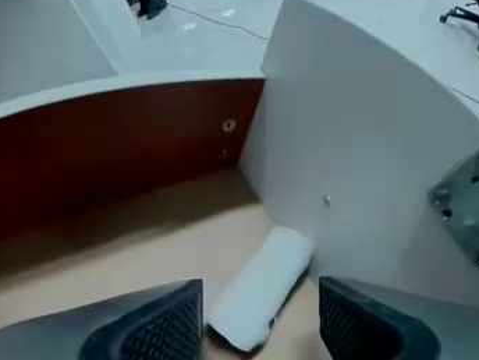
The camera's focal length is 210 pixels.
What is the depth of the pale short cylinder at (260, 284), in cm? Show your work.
Physical size ≈ 3.7 cm
Edges: (241, 270), (285, 303)
Size in the image = √((285 - 241)² + (303 - 270)²) = 55 px
Depth = focal length × physical size / size in the image = 210 × 3.7 / 55 = 14.1 cm
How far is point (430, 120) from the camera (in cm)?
8.0
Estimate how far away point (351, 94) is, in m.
0.107
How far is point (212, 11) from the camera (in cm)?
132.6
